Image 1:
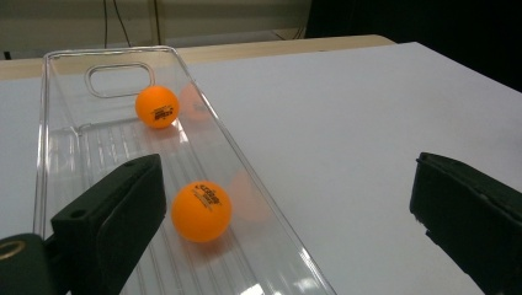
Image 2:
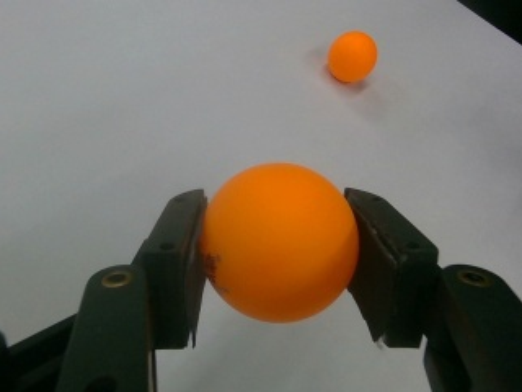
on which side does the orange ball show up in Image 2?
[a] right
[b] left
[a]
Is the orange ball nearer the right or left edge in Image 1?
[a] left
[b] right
[a]
